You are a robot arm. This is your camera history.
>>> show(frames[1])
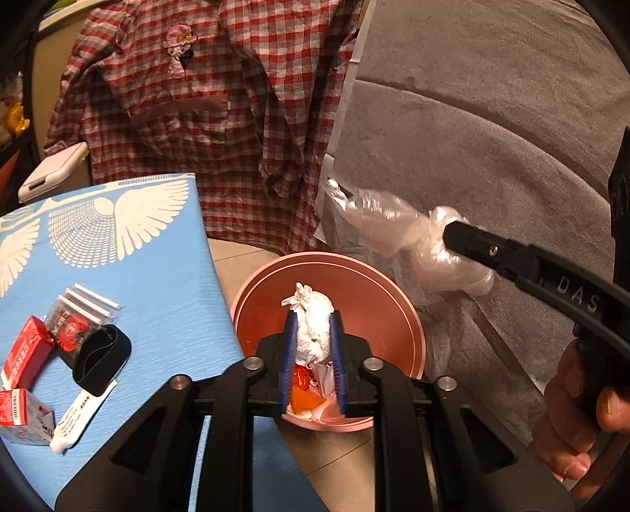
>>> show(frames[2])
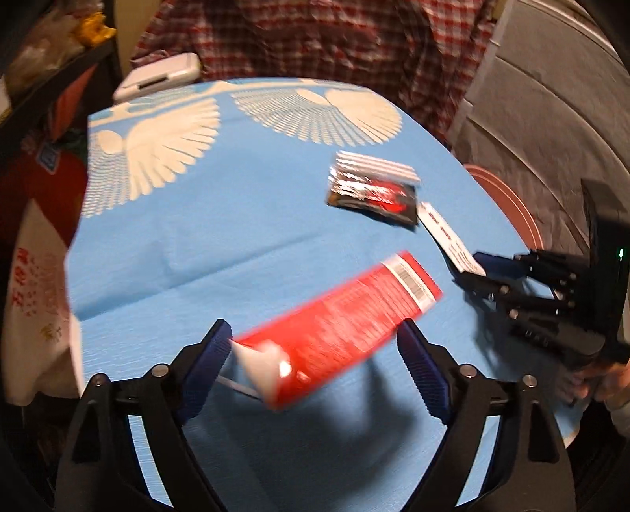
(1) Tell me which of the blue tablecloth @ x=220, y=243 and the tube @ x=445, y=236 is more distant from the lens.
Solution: The tube
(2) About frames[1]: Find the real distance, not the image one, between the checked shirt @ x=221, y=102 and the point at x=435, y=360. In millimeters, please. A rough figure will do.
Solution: 641mm
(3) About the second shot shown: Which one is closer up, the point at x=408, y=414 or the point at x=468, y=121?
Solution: The point at x=408, y=414
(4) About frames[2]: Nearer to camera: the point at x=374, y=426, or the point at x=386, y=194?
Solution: The point at x=374, y=426
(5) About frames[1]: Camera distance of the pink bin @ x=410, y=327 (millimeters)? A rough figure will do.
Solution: 315mm
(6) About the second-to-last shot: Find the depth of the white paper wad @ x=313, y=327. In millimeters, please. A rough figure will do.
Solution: 122mm
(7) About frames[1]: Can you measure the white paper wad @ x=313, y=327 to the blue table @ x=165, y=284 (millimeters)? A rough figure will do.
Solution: 179mm
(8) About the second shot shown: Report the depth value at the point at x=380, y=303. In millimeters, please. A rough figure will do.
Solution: 124mm
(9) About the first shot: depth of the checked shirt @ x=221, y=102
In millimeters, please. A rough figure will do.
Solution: 432mm
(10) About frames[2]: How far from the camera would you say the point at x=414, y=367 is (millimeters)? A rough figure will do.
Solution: 93mm
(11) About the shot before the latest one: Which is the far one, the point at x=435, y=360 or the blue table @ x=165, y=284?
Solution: The point at x=435, y=360
